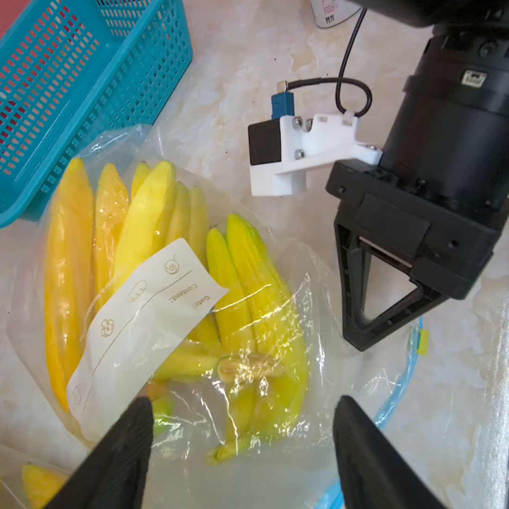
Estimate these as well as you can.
[request] Is the yellow banana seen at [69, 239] closest to the left or right edge of the photo?
[reply] left
[request] If a pointer landed on the white bottle seen at [333, 10] when it was meant for the yellow banana, which direction would correct it, right or left?
[reply] left
[request] Going by the picture, should the white bottle seen at [333, 10] be shifted right or left to make it more off-centre?
[reply] right
[request] Which would a lidar pulse from the camera bounce back from later: the white bottle seen at [333, 10] or the yellow banana?
[reply] the white bottle
[request] At a constant speed, which of the yellow banana or the white bottle seen at [333, 10] would the camera reach later if heading straight for it?
[reply] the white bottle
